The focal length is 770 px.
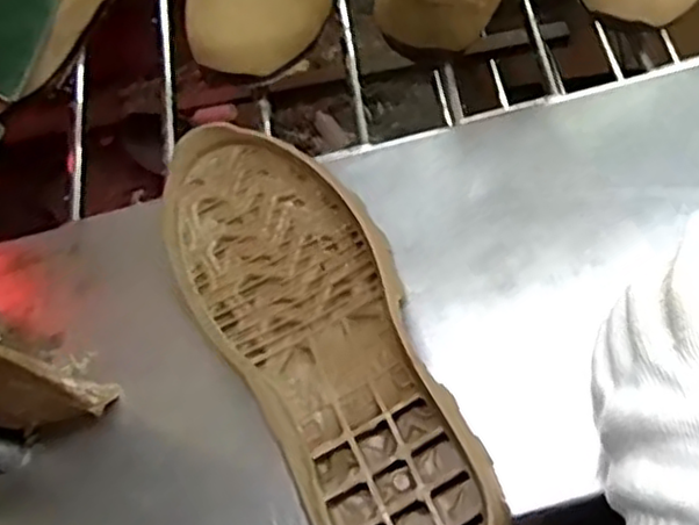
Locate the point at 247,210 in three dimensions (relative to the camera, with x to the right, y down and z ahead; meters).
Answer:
(-0.061, -0.034, 0.496)

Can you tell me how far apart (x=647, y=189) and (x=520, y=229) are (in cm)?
8.2

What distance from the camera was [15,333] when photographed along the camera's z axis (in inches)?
20.21

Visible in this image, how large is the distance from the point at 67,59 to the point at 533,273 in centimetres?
39.0

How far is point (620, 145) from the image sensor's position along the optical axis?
1.515 ft

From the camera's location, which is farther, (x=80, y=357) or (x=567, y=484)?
(x=80, y=357)

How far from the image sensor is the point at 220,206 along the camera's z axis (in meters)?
0.502

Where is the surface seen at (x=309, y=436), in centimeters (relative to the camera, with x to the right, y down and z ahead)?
(-1.8, 8.8, 42.5)

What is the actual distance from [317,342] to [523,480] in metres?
0.134

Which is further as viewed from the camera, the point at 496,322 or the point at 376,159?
the point at 376,159

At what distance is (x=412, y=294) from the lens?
0.461 m

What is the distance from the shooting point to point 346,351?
1.442ft

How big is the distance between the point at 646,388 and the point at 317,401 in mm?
178

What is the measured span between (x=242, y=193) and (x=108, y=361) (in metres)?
0.124

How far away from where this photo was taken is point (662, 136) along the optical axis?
457 millimetres

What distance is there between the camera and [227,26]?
53.4cm

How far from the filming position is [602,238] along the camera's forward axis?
1.459 feet

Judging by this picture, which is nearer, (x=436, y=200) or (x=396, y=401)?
(x=396, y=401)

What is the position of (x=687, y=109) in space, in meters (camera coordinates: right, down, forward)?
(0.218, -0.097, 0.460)

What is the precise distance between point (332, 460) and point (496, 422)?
0.291ft

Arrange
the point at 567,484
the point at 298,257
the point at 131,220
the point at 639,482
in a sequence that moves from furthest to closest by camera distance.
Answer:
the point at 131,220
the point at 298,257
the point at 567,484
the point at 639,482

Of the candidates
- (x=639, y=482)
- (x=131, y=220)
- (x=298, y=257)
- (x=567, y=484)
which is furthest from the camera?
(x=131, y=220)

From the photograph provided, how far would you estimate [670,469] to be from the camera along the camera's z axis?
308 mm
